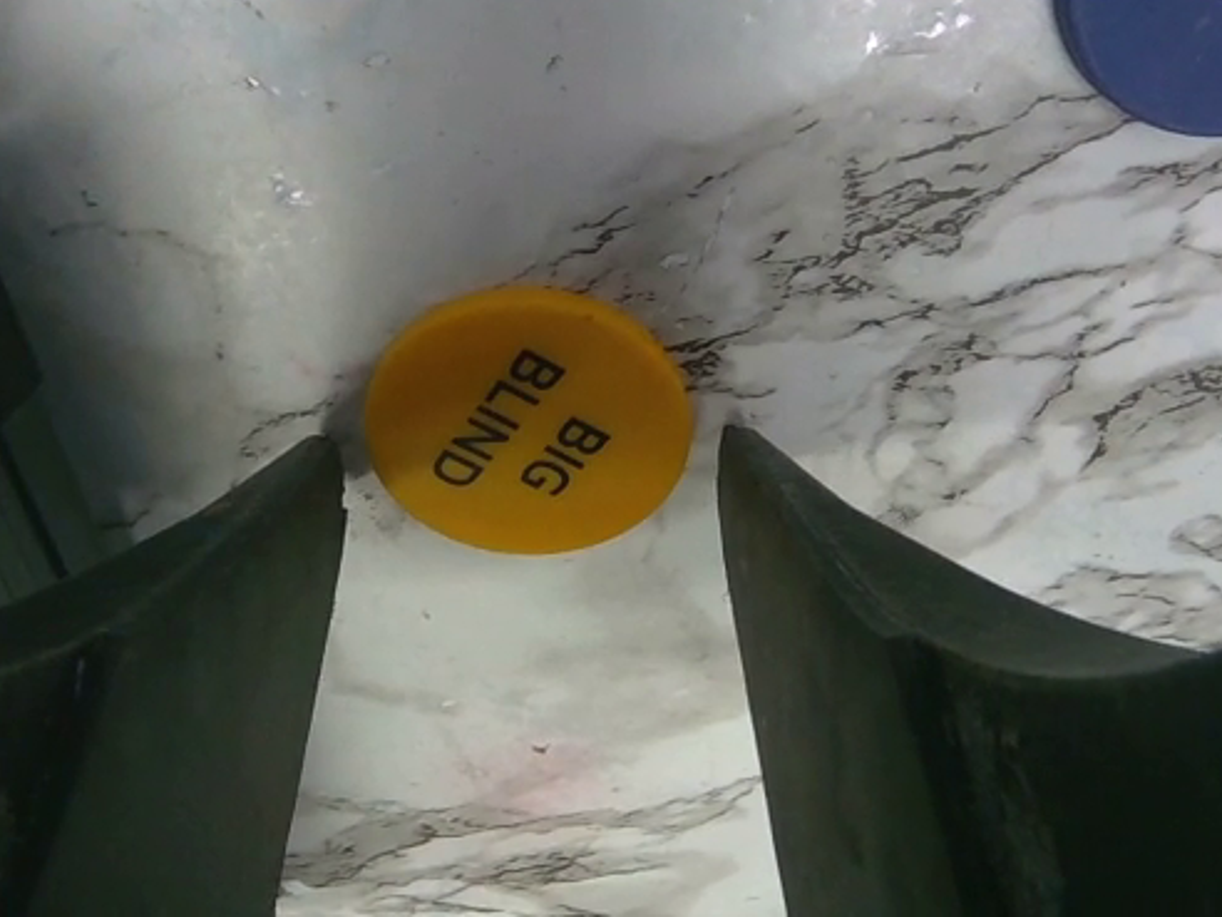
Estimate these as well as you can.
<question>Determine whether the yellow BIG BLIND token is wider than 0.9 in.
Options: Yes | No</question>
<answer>Yes</answer>
